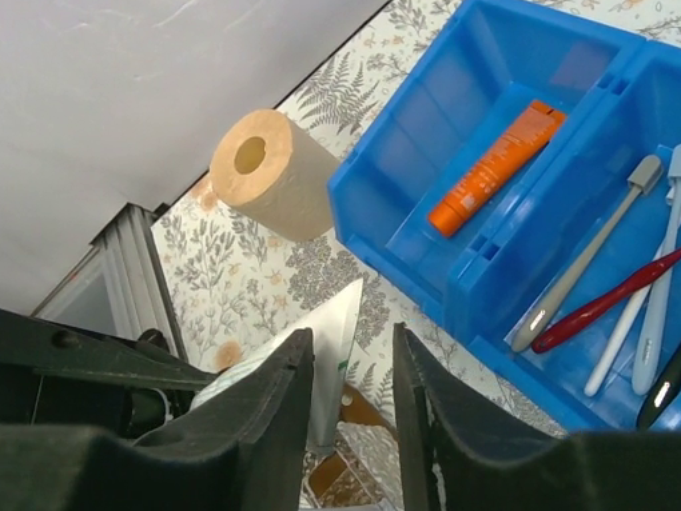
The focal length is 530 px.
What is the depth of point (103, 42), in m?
0.585
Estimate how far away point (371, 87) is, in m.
0.604
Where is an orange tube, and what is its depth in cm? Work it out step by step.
Position in the image: (536, 126)
Edge pixels: (439, 231), (552, 108)
Apparent span = sqrt((552 - 439)**2 + (231 - 108)**2) = 167 px
Actual span ~ 15.0 cm
Distance = focal length * actual span / apparent span = 530 * 15.0 / 167 = 47.6 cm
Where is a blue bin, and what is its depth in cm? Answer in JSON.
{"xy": [637, 98], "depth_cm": 34.8}
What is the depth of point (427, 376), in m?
0.104
